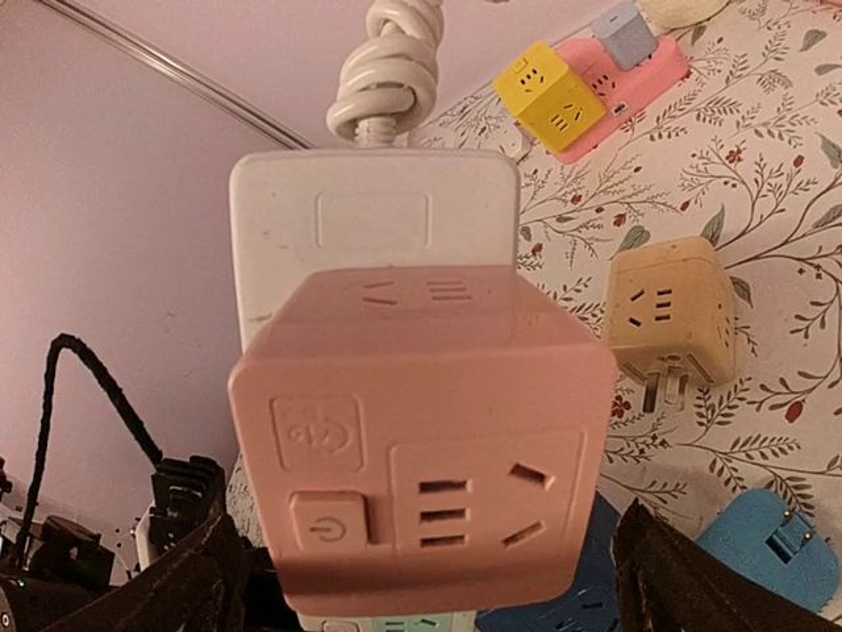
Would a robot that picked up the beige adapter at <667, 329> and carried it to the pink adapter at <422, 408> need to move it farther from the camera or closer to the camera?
closer
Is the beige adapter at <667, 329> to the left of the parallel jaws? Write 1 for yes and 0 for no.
0
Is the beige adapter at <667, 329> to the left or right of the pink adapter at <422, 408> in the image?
right
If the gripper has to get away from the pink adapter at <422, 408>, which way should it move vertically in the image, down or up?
down
